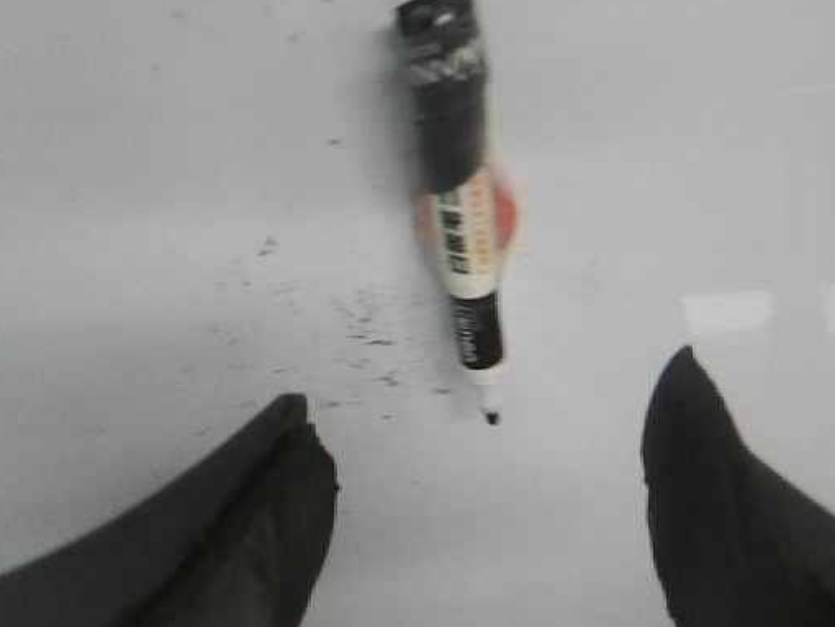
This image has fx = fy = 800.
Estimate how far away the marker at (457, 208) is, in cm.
22.5
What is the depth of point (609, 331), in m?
0.273
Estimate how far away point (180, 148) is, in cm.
22.5
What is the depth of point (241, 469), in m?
0.096
